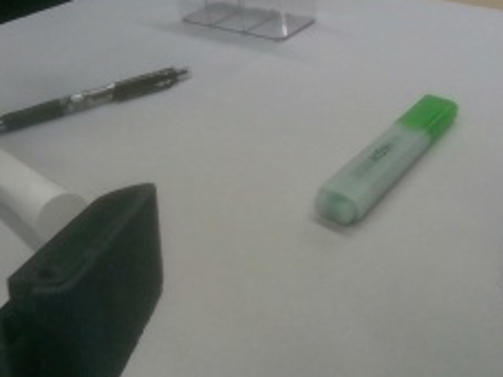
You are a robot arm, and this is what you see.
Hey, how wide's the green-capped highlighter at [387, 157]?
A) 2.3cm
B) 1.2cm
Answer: A)
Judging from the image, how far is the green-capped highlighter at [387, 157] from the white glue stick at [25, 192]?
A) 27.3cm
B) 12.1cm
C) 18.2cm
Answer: C)
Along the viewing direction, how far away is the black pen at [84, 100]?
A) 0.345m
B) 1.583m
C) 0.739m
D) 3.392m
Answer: A)
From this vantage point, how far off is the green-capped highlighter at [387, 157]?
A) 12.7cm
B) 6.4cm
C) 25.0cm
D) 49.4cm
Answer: C)
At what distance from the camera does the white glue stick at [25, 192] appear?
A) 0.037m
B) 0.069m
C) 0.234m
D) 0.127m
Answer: C)
